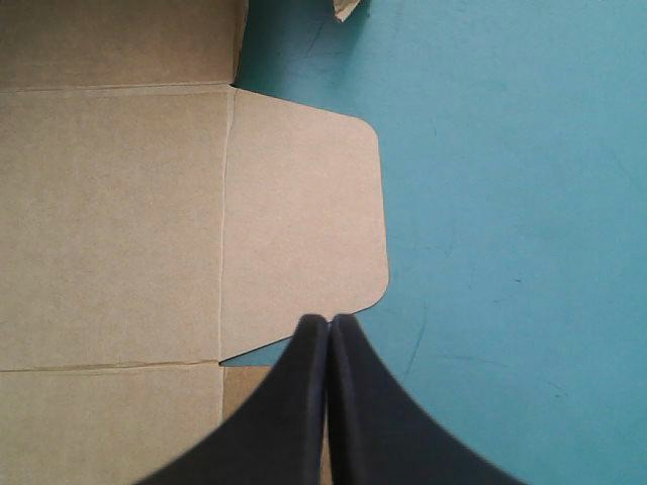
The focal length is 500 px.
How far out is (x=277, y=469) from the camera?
2.43 inches

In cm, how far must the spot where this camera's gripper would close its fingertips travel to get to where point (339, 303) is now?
16.3

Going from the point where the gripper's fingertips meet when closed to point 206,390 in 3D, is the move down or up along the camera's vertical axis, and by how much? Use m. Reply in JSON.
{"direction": "down", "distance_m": 0.059}

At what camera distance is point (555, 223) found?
11.94 inches

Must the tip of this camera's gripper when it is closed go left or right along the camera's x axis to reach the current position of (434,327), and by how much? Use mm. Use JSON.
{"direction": "right", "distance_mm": 61}

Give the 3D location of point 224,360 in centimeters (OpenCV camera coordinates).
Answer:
(-5.3, 7.7, 27.4)

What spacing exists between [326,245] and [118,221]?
12.5cm

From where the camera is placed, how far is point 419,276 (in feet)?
0.954

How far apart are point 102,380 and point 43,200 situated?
0.116 metres

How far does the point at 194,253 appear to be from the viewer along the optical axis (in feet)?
0.968

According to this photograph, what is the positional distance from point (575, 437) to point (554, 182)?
146 mm

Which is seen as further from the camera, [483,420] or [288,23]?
[288,23]

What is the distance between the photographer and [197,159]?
31.7 cm

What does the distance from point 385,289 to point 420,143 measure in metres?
0.099

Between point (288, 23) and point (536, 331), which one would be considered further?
point (288, 23)

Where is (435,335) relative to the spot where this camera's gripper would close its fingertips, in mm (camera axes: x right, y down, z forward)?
(62, 33, 157)

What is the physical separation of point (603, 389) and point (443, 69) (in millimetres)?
218

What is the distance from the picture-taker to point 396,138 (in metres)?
0.323

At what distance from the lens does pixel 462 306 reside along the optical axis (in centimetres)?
28.5

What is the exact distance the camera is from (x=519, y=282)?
0.952 ft

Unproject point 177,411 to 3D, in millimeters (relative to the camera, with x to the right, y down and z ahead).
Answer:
(-76, 101, 264)

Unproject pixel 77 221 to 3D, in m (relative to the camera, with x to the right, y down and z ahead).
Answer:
(-0.147, 0.002, 0.302)

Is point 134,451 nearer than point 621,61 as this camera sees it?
Yes

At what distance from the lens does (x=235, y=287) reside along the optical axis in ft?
0.945
